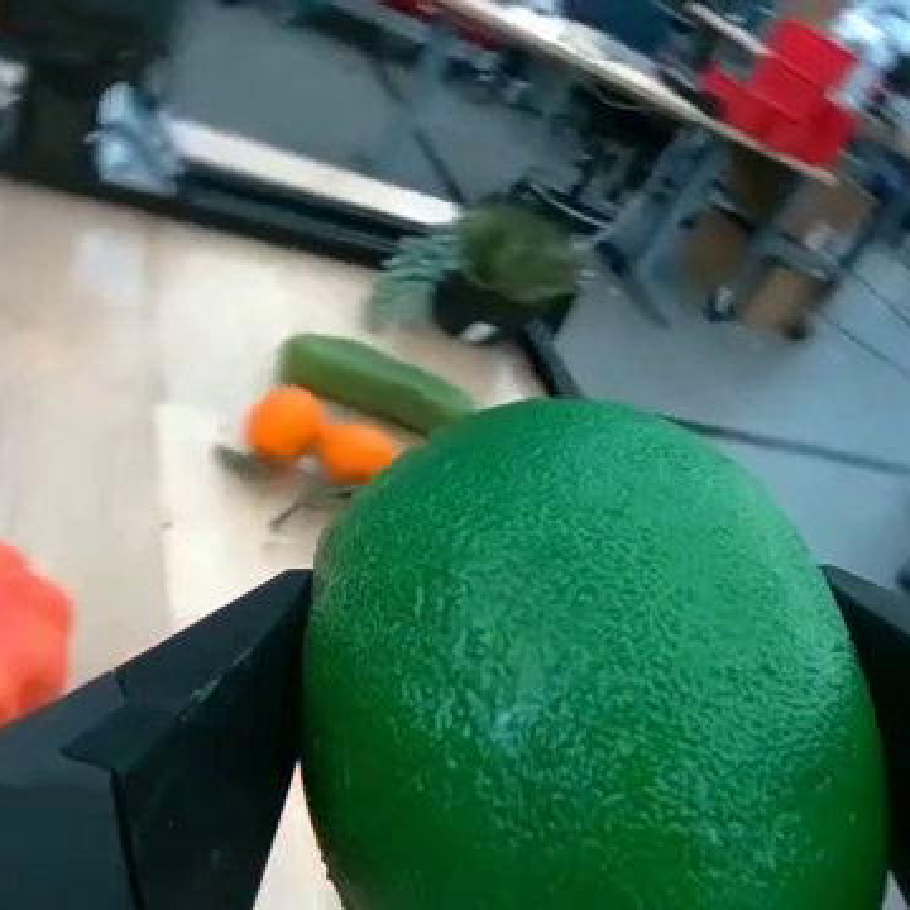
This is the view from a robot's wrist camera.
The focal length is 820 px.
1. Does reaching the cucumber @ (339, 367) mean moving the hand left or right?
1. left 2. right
1
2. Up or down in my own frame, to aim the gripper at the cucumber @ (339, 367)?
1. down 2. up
1
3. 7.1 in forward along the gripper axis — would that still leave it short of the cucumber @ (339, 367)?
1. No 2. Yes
2
